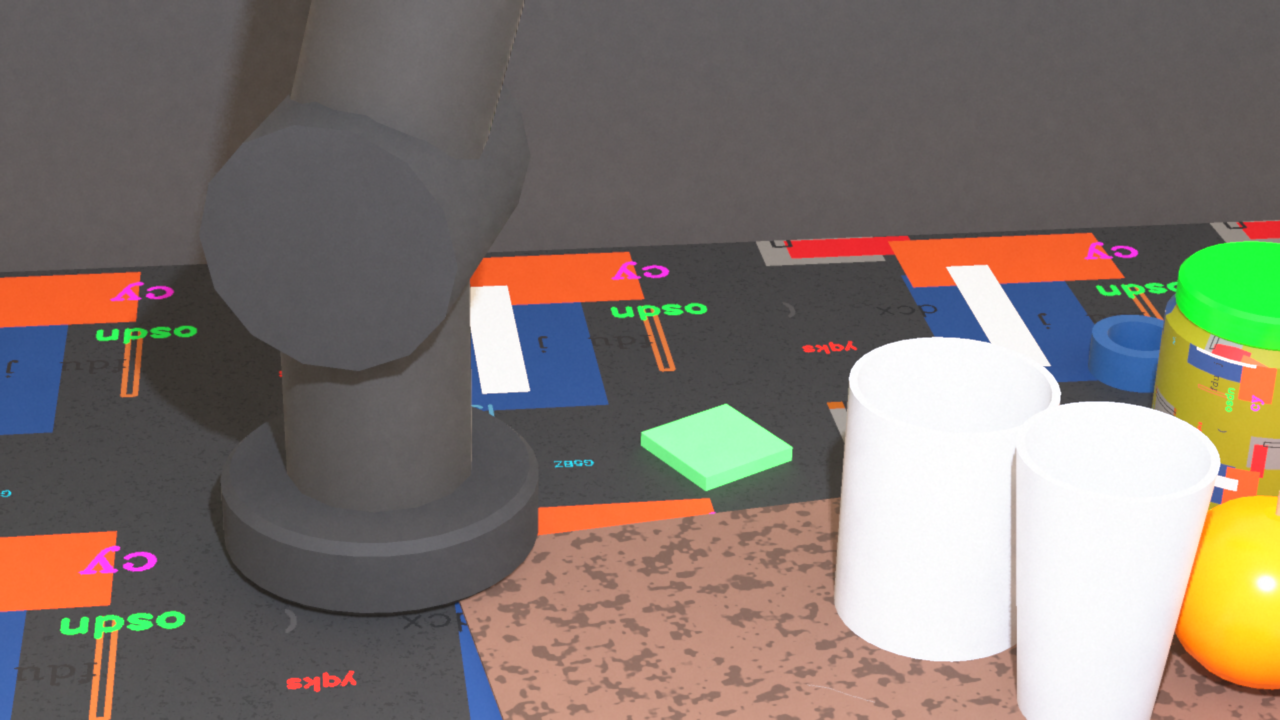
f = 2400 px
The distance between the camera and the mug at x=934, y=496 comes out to 93.0 cm.
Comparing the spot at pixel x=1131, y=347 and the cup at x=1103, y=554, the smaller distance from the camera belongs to the cup at x=1103, y=554.
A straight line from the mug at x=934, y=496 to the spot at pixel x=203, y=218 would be 30.2 cm long.
